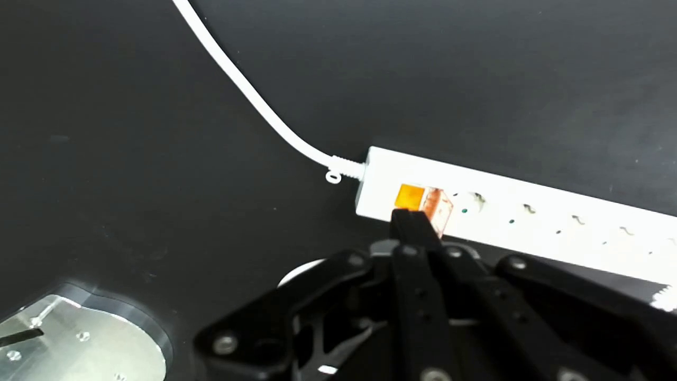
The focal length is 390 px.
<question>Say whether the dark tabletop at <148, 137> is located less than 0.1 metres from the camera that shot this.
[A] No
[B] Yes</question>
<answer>[A]</answer>
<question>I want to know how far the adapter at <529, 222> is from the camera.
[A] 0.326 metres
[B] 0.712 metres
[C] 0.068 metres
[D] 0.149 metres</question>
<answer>[A]</answer>
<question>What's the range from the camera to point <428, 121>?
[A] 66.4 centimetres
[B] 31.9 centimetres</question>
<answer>[B]</answer>
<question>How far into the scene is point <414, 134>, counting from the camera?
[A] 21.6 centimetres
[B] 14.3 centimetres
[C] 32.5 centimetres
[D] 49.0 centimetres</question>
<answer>[C]</answer>
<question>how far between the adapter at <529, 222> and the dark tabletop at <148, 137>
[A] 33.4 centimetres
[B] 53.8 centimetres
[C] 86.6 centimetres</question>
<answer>[A]</answer>
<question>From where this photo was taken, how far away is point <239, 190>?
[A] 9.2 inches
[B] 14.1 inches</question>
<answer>[B]</answer>
